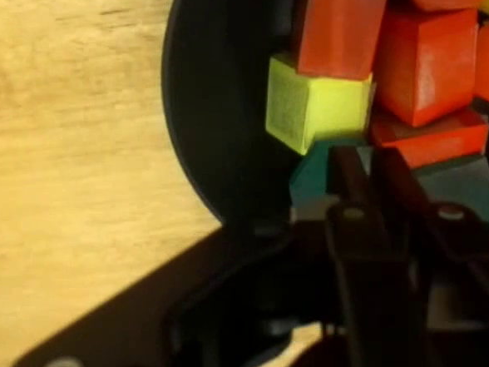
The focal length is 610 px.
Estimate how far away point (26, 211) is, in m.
0.29
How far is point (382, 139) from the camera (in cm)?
23.3
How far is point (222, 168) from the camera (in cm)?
22.7
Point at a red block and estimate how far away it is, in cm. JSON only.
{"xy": [426, 48], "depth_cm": 21.8}
